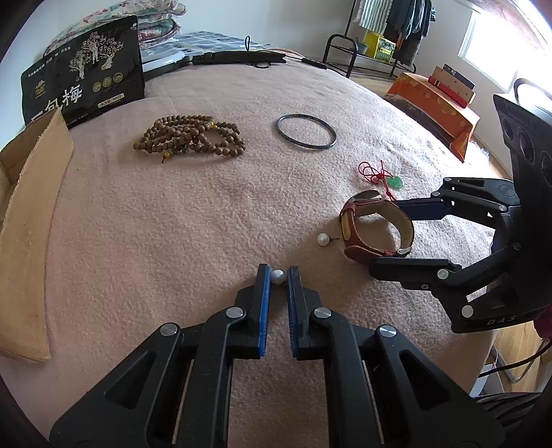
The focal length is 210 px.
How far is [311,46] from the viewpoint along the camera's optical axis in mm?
1574

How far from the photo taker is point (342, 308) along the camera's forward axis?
11.9 cm

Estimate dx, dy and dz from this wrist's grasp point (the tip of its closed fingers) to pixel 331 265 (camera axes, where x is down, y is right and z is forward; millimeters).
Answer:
(-3, 36, 5)

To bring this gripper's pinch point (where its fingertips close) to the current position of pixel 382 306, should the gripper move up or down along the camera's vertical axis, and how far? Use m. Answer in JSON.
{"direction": "down", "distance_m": 0.025}

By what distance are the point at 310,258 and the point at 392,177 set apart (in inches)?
5.45

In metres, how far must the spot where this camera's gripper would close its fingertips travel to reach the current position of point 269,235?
0.026

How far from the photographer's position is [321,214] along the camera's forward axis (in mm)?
158

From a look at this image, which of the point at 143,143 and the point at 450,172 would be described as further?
the point at 450,172

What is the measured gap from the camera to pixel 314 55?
1697mm

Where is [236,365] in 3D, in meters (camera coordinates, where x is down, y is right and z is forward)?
(0.079, -0.021, 0.092)

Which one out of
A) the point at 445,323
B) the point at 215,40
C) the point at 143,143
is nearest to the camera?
the point at 445,323

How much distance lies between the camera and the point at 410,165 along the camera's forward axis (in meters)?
0.226

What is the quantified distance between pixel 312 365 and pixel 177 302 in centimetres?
8.5

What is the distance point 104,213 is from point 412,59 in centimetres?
281.7

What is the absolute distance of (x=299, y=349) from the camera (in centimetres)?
6.6

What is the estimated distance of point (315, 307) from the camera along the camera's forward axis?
84 mm

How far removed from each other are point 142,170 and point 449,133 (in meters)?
1.729

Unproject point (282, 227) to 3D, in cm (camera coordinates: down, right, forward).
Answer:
(0.7, 0.4, 14.7)

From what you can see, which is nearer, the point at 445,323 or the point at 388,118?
the point at 445,323

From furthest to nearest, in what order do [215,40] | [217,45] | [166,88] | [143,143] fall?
[215,40] > [217,45] > [166,88] > [143,143]

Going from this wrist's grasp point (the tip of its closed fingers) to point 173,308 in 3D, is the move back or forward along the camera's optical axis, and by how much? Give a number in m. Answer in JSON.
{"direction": "back", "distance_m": 0.027}

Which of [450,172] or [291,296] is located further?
[450,172]

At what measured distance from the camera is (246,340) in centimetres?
6.8

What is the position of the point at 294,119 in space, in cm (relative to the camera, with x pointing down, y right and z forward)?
(-11.7, 2.0, 23.4)

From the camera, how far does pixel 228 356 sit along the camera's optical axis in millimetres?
60

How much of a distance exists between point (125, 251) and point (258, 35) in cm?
191.2

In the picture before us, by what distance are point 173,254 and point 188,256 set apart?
0.42 inches
